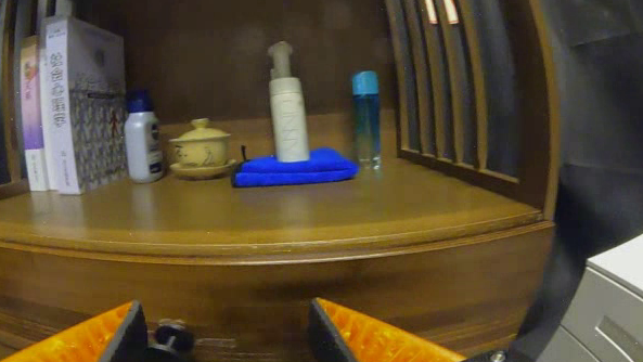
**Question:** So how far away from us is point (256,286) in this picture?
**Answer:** About 20.4 cm.

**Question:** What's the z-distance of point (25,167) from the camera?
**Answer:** About 35.3 cm.

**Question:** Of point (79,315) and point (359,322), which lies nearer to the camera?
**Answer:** Point (359,322).

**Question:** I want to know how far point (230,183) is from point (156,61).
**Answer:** About 29.3 cm.

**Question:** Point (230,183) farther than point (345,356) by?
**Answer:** About 30.9 cm.

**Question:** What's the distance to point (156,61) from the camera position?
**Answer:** About 50.6 cm.

